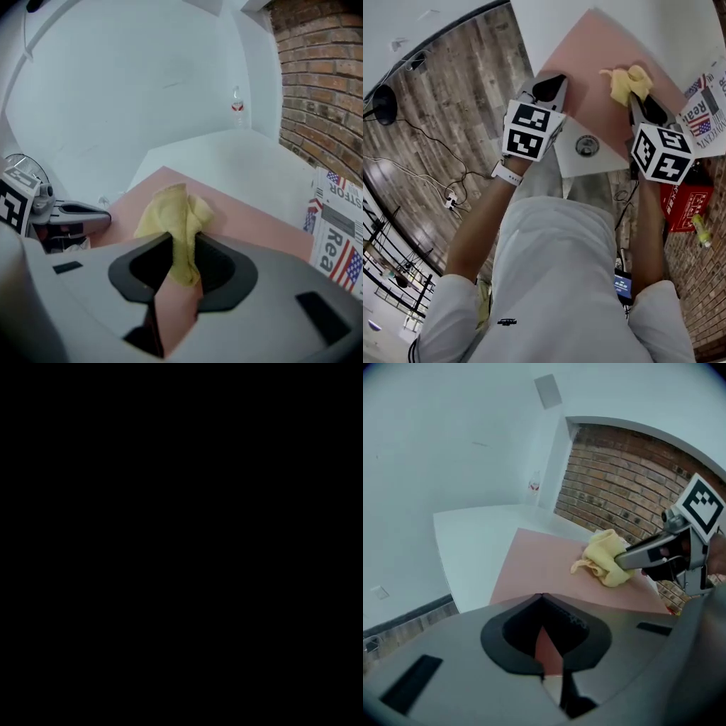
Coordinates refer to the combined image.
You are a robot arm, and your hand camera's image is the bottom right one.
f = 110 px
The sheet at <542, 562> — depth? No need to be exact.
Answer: 166 mm
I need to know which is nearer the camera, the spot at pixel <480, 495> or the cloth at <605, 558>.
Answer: The cloth at <605, 558>
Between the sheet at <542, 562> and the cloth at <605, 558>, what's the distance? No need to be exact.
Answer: 103 mm
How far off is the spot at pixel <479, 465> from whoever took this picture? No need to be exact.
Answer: 408 mm
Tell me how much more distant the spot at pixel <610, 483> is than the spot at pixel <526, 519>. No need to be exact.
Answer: 105 mm
